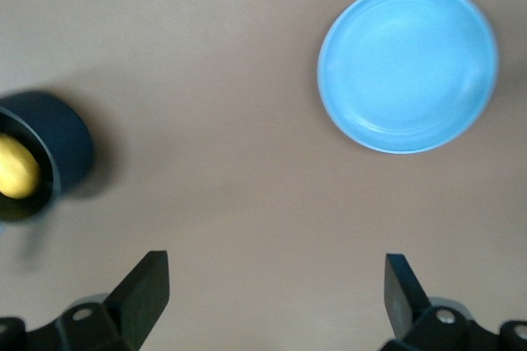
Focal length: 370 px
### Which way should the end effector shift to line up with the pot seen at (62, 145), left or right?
Left

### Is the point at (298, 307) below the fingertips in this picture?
Yes

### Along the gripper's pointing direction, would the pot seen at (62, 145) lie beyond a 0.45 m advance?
No

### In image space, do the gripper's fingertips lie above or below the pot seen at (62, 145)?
Below

